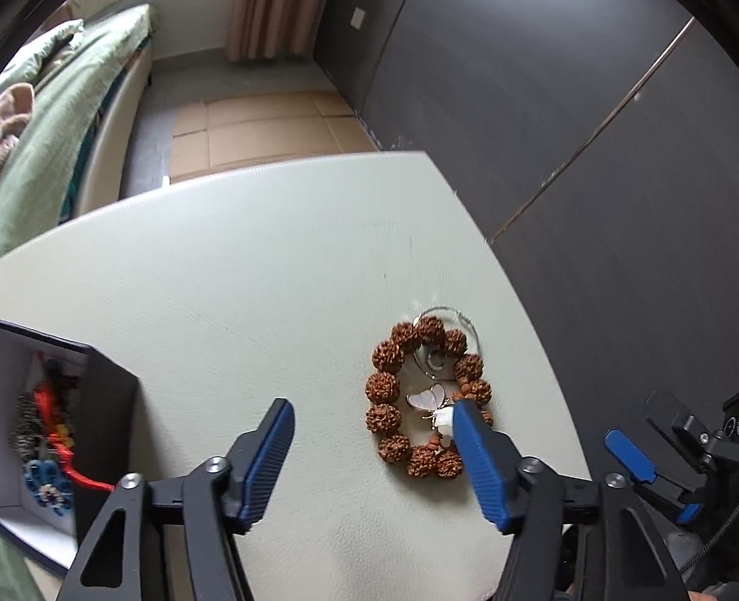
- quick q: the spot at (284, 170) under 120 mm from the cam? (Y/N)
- N.
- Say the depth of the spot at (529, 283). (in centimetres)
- About 59.2 cm.
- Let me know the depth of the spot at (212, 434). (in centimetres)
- About 13.8 cm.
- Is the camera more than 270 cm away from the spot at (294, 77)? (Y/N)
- N.
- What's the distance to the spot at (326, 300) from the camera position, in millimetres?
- About 191 mm.
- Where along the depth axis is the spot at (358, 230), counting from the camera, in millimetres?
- About 221 mm.
